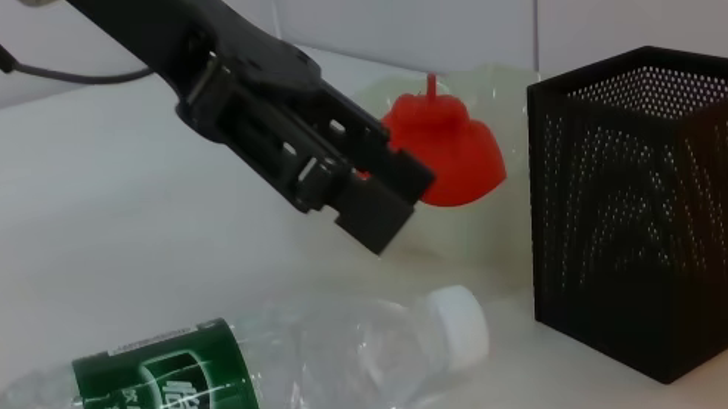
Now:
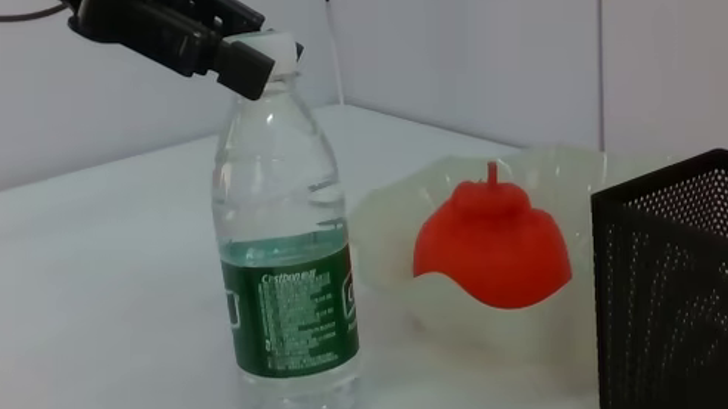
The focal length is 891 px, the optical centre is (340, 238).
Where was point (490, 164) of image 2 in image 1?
[429, 76]
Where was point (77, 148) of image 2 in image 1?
[5, 80]
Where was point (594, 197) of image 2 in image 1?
[531, 89]
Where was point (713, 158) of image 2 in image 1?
[643, 54]
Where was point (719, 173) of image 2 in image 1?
[648, 70]
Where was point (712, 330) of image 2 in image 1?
[642, 209]
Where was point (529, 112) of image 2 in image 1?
[465, 41]
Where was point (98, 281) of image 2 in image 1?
[32, 203]
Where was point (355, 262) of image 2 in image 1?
hidden
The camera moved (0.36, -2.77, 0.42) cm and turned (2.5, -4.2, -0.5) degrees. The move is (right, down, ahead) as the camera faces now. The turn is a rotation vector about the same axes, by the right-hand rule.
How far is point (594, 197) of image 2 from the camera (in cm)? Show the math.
In image 1: (531, 89)
Lens distortion: small
Without the rotation = (531, 89) rotated by (-2.5, 4.2, 0.5) degrees = (600, 128)
Parallax in y = 128 − 197 = -69 px
Pixels from centre = 128 − 238 = -110 px
Depth = (focal length × move down − pixels from centre × move ahead) / parallax = (891 × (-2.77) − (-110) × 0.42) / (-69) = (-2468.07 − (-46.2)) / (-69) = -2421.87 / (-69) = 35.1 cm
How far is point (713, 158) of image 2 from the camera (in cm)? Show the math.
In image 1: (643, 54)
Lens distortion: small
Without the rotation = (643, 54) rotated by (-2.5, 4.2, 0.5) degrees = (717, 93)
Parallax in y = 93 − 158 = -65 px
Pixels from centre = 93 − 238 = -145 px
Depth = (focal length × move down − pixels from centre × move ahead) / parallax = (891 × (-2.77) − (-145) × 0.42) / (-65) = (-2468.07 − (-60.9)) / (-65) = -2407.17 / (-65) = 37.0 cm
